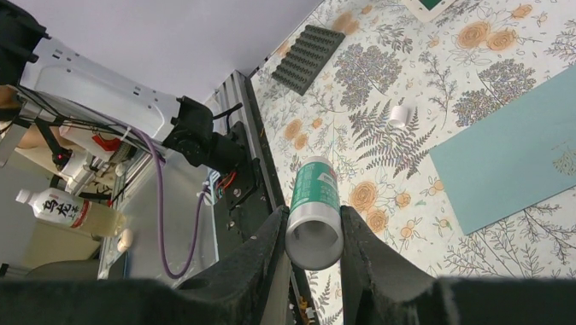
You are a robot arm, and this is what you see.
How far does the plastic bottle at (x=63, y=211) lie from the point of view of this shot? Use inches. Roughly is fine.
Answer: That's 36 inches.
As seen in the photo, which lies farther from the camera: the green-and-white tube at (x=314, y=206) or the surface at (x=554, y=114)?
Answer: The surface at (x=554, y=114) is further away.
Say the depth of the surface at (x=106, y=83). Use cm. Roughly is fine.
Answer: Depth: 53 centimetres.
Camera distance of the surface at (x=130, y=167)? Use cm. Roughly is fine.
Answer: It's about 117 centimetres away.
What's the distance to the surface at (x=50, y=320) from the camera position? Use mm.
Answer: About 33 millimetres from the camera.
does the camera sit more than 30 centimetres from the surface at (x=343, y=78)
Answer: Yep.
